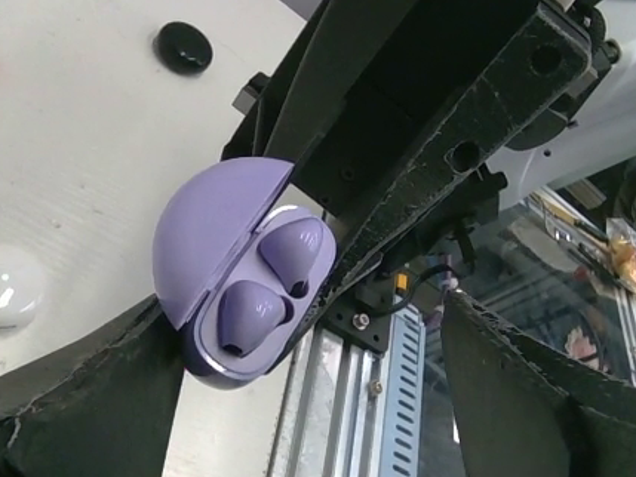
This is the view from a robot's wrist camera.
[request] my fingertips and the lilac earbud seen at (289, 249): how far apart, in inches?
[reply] Estimated at 0.9 in.
